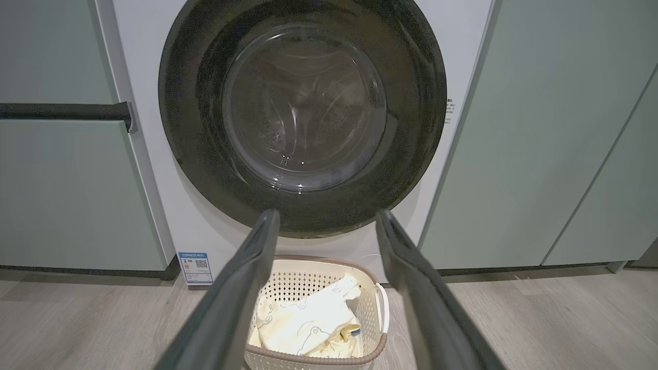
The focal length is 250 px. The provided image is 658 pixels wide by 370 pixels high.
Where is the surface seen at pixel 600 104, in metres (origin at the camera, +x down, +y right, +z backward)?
(-0.154, 0.561, -0.486)

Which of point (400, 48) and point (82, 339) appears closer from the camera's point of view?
point (400, 48)

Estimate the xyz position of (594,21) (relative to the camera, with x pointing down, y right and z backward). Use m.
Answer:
(-0.276, 0.467, -0.405)

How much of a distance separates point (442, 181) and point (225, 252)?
523 mm

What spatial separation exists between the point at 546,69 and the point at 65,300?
4.048 feet

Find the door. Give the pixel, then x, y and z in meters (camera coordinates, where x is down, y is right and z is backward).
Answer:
(304, 113), at (-0.122, -0.044, -0.472)

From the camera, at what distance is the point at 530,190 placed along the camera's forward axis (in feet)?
1.893

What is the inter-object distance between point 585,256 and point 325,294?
82.6 centimetres

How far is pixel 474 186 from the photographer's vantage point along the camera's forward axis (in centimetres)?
55.2

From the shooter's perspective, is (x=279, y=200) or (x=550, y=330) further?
(x=550, y=330)

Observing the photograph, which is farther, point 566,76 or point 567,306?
point 567,306

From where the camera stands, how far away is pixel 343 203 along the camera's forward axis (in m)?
0.508

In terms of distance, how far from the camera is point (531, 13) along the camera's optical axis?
39.4 cm

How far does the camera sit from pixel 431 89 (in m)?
0.403

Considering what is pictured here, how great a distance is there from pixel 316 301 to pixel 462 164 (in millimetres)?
411

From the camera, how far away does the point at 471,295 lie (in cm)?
71.6

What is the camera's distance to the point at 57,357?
0.509 m

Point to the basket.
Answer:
(367, 355)

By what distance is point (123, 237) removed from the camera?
563 mm
